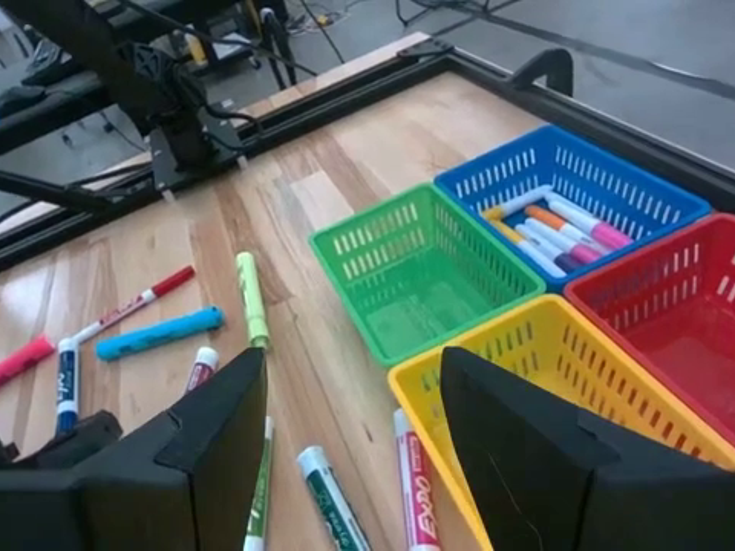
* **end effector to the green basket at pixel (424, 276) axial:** 291 mm.
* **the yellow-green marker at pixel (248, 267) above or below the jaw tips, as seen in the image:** Above.
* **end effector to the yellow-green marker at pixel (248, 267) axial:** 346 mm.
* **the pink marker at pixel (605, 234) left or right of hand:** Right.
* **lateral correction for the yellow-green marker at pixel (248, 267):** Left.
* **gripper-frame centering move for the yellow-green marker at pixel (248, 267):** Left: 66 mm, down: 98 mm.
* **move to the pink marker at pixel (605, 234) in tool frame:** Right: 205 mm, down: 40 mm, forward: 251 mm.
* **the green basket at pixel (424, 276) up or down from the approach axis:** Down.
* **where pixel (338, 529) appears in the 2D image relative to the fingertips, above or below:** Below.
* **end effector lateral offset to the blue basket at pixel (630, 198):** Right: 221 mm.
